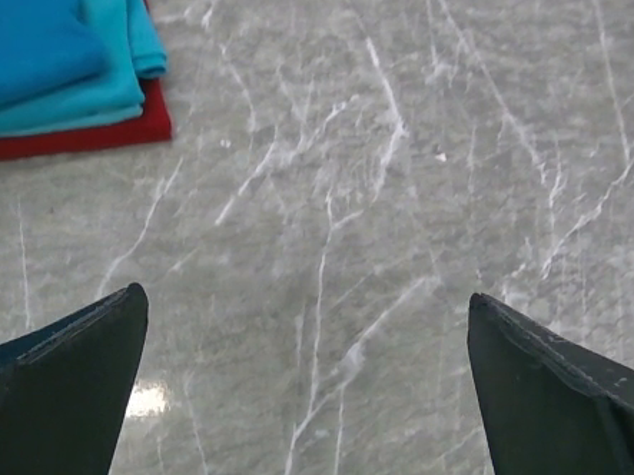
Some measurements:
- For this image, determine the depth of point (109, 125). Tell me briefly.
- That's 369 mm.
- depth of point (601, 191)
Tell me briefly.
- Somewhere near 494 mm.
- More than 850 mm between the camera and point (338, 129)?
- no
